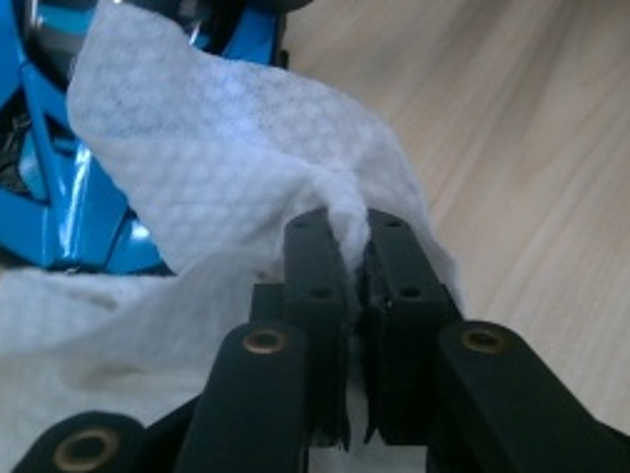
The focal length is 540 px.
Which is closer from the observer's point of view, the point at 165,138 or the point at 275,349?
the point at 275,349

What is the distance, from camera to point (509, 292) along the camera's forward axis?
0.134 m

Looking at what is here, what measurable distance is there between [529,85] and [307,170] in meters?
0.095

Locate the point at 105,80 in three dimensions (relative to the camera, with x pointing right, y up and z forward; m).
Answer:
(-0.034, 0.025, 0.085)

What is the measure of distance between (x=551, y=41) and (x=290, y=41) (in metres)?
0.082

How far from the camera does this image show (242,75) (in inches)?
3.65

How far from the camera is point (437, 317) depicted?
71mm

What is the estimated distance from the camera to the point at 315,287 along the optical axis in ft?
0.238

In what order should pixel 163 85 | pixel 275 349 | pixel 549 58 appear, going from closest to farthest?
pixel 275 349 → pixel 163 85 → pixel 549 58

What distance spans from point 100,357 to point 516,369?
0.206ft

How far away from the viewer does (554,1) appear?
0.561ft

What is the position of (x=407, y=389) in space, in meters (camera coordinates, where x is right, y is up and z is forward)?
(0.012, -0.020, 0.073)

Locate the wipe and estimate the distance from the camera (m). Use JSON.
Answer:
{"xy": [200, 158], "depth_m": 0.089}

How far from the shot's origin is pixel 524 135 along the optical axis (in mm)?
151

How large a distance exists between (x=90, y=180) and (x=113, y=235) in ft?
0.036

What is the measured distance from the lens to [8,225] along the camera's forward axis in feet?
0.305

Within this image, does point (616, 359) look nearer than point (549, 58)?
Yes

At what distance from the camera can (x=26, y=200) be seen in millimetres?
94
